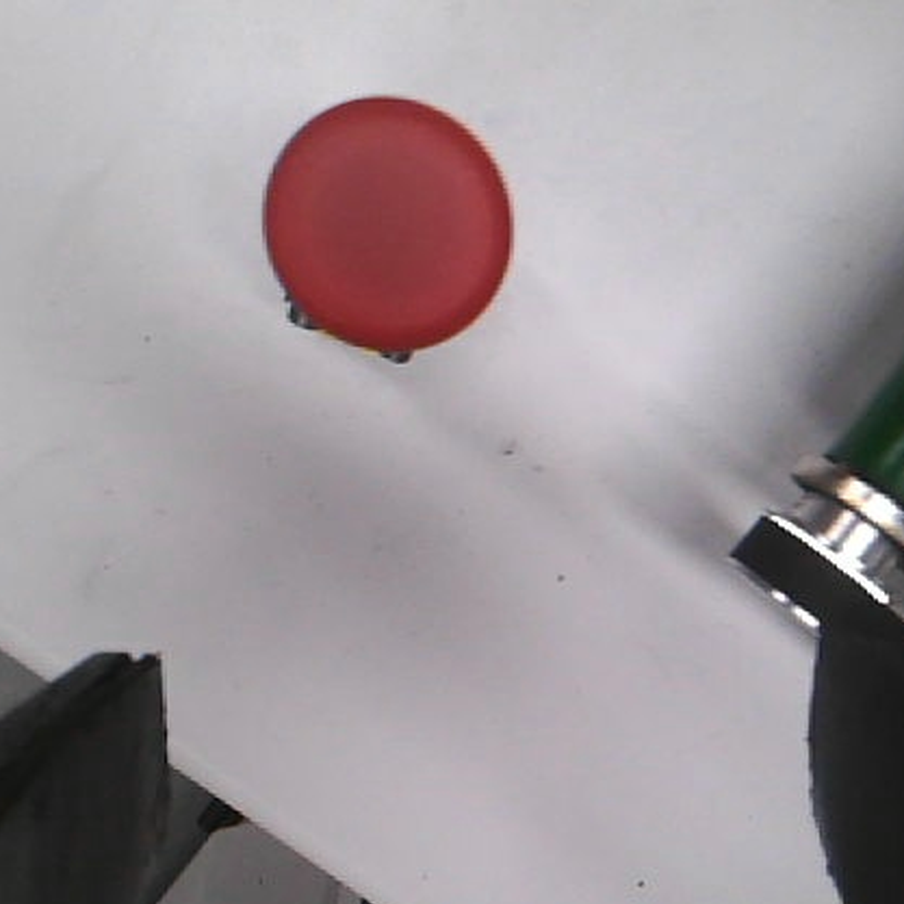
Teleop here, how wide is the lone red button so I can set the jaws (cm)?
3.8 centimeters
From where this photo was taken, how far away is the lone red button (cm)?
16.0 centimeters
